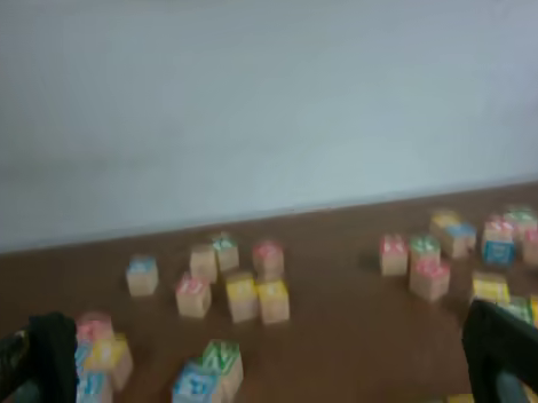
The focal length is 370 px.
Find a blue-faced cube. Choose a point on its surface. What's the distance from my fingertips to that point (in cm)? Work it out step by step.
Where the fingertips would meet: at (254, 329), depth ≈ 9.5 cm
Blue-faced cube: at (195, 384), depth ≈ 29.9 cm
Ahead = object depth − fingertip depth = 29.9 − 9.5 = 20.4 cm
Right of the fingertips ≈ -5.0 cm
Down from the fingertips ≈ 11.7 cm
Straight-line distance = √(ahead² + right² + down²) = √(20.4² + (-5.0)² + 11.7²) = 24.0 cm
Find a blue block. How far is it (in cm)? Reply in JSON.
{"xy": [498, 249], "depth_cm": 46.1}
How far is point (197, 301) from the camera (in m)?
0.417
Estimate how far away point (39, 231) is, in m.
0.613
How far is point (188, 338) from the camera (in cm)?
39.1
